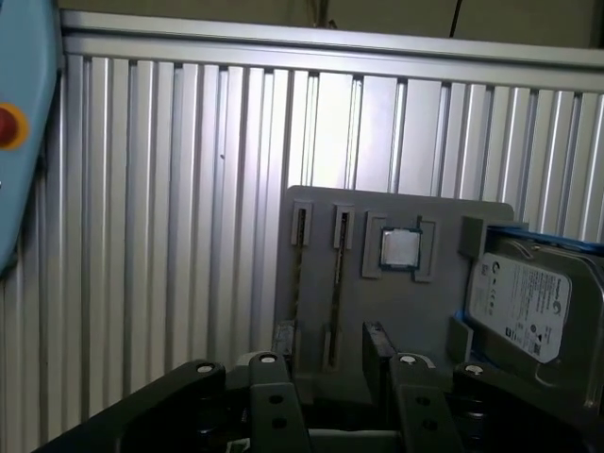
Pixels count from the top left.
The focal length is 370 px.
Q: Report the depth value at the holder near (425, 322). (in inches)
A: 13.4 inches
Q: Looking at this photo, what's the depth of the ram near (339, 284)? (in inches)
A: 13.1 inches
Q: depth from camera for the spot at (500, 227)
(in inches)
A: 11.6 inches
Q: From where this photo was taken, how far away is the spot at (262, 40)? (in inches)
A: 12.6 inches
Q: Let me know the depth of the spot at (126, 22). (in inches)
A: 12.4 inches
